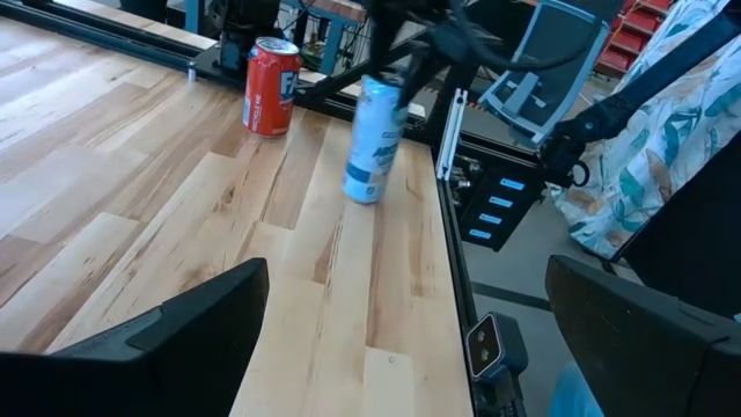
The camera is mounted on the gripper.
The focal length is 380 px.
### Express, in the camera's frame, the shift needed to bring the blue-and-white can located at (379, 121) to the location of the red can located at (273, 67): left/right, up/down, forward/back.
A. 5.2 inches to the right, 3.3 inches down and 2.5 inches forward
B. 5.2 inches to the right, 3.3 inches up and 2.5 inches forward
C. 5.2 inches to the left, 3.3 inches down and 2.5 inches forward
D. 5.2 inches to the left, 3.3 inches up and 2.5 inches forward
D

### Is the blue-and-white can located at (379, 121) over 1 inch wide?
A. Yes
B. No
A

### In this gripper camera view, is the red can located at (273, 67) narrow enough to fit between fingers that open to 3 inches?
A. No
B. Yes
B

